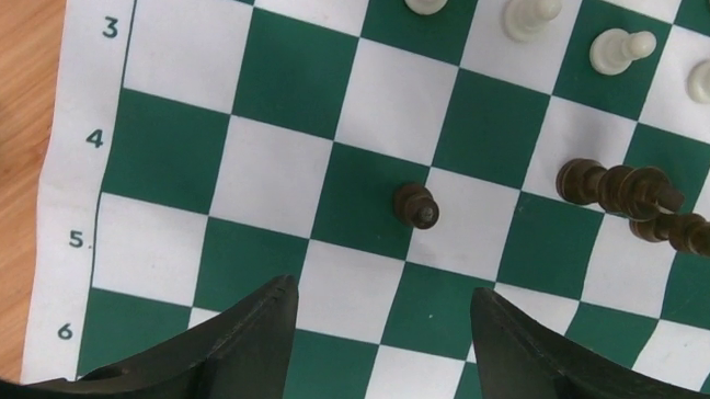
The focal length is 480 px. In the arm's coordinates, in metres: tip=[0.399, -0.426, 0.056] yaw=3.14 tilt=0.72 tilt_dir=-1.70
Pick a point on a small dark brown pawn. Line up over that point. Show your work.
Small dark brown pawn: at (415, 208)
Spot straight below the gripper: (373, 264)
Error right in the image ≈ 0.012 m
Error up in the image ≈ 0.024 m
Image right, in the arm's axes = (cos(yaw), sin(yaw)) = (cos(3.14), sin(3.14)) = (-1.000, 0.002)
Image up, in the arm's axes = (-sin(yaw), cos(yaw)) = (-0.002, -1.000)
Move = error right * image right + error up * image up = 0.012 * (-1.000, 0.002) + 0.024 * (-0.002, -1.000) = (-0.012, -0.024) m
Target = tip + move = (0.399, -0.426) + (-0.012, -0.024) = (0.387, -0.450) m
Distance to move = sqrt((-0.012)^2 + (-0.024)^2) = 0.027 m
Lined up before moving (within 0.02 m)? 0.027 >= 0.02, so no
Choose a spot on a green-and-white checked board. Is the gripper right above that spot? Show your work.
Green-and-white checked board: at (267, 97)
Spot straight below the gripper: (373, 264)
Error right in the image ≈ -0.038 m
Error up in the image ≈ 0.061 m
Image right, in the arm's axes = (cos(yaw), sin(yaw)) = (cos(3.14), sin(3.14)) = (-1.000, 0.002)
Image up, in the arm's axes = (-sin(yaw), cos(yaw)) = (-0.002, -1.000)
Move = error right * image right + error up * image up = -0.038 * (-1.000, 0.002) + 0.061 * (-0.002, -1.000) = (0.038, -0.061) m
Target = tip + move = (0.399, -0.426) + (0.038, -0.061) = (0.437, -0.487) m
Distance to move = sqrt(0.038^2 + (-0.061)^2) = 0.072 m
Lined up (within 0.02 m)? 0.072 >= 0.02, so no
